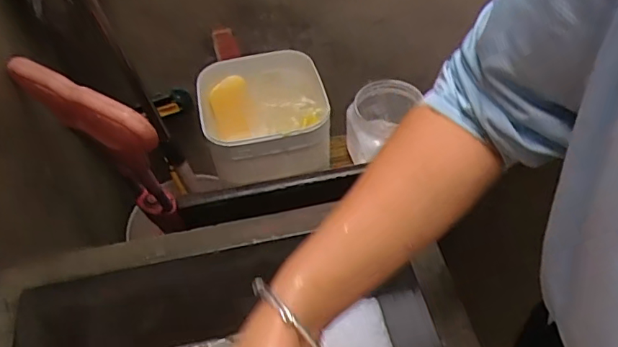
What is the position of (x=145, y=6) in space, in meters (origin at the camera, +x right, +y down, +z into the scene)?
(-0.316, -0.324, 1.037)

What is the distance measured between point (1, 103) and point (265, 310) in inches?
23.95

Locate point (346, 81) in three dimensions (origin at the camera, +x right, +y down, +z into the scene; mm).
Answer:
(88, -218, 1275)

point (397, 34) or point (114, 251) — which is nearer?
point (114, 251)

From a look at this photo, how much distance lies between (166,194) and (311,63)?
39.0 cm

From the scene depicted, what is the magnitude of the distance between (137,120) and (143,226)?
0.54m

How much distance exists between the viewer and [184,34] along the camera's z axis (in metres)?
1.14

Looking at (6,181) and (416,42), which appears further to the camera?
(416,42)

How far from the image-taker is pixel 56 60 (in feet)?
2.92

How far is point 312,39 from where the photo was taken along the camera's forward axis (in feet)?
3.70

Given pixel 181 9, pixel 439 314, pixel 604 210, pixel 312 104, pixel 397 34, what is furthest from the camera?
pixel 397 34

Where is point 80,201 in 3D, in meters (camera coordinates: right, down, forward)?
(-0.427, 0.053, 1.001)

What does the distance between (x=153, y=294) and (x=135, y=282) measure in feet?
0.12

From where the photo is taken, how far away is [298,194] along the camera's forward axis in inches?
27.17

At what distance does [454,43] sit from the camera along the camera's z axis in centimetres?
137.2

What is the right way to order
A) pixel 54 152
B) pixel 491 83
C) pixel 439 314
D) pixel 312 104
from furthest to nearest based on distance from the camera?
pixel 54 152
pixel 312 104
pixel 439 314
pixel 491 83

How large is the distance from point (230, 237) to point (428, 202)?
32.2 cm

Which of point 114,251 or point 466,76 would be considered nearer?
point 466,76

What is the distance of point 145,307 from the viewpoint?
2.199ft

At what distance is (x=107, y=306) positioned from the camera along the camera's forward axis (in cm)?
65.1

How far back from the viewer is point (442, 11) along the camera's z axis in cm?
128.0

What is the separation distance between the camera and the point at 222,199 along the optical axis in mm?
676

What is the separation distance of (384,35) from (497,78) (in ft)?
3.08
